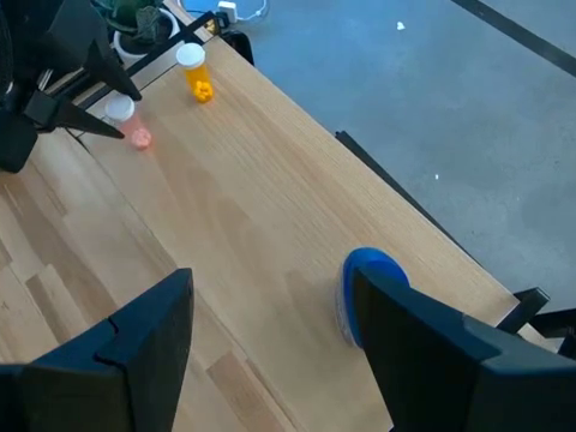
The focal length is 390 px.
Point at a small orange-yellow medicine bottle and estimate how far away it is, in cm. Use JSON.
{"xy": [190, 54], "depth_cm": 36.3}
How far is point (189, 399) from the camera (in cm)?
45.4
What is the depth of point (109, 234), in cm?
54.1
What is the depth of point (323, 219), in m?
0.35
